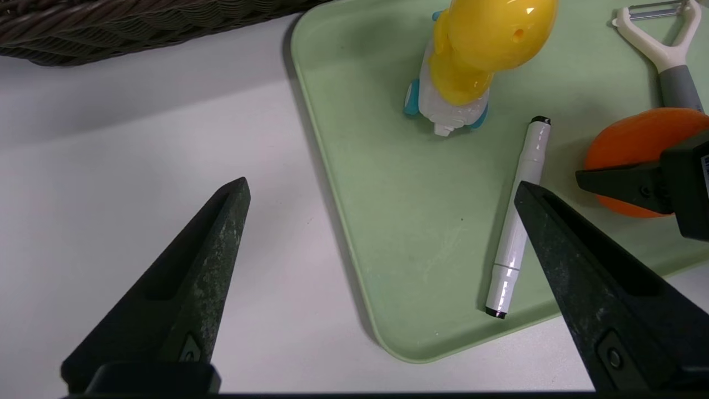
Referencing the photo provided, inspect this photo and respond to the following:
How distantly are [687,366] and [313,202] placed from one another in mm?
224

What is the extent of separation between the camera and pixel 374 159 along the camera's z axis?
0.886ft

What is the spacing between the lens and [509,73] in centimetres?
28.6

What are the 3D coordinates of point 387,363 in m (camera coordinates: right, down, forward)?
(0.024, 0.119, 0.259)

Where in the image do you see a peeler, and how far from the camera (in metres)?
(668, 60), 0.283 metres

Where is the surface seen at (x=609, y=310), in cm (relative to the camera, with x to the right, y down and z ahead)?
(5.5, 2.4, 7.7)

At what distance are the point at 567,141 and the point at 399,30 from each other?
0.160 meters

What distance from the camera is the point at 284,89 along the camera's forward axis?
0.272 m

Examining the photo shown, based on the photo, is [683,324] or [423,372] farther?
[423,372]

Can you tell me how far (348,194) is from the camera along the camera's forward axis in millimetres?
266

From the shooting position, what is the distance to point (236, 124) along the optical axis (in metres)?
0.267

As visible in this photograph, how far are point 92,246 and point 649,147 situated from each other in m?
0.372

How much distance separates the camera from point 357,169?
0.881 ft

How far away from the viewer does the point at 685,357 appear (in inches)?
2.46

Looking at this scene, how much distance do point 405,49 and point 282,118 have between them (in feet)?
0.360

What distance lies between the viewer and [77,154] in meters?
0.255

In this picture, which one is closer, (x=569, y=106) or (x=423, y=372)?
(x=423, y=372)
